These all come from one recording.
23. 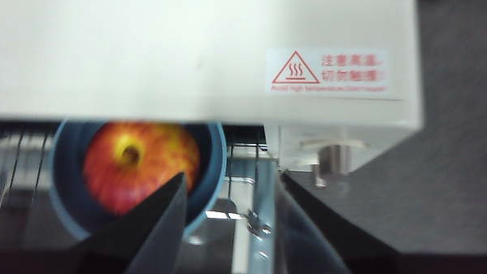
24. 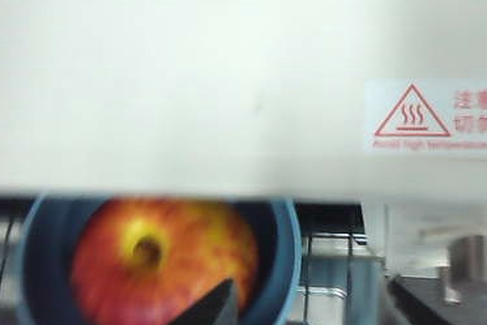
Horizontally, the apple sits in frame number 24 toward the left.
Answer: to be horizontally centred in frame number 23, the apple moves right.
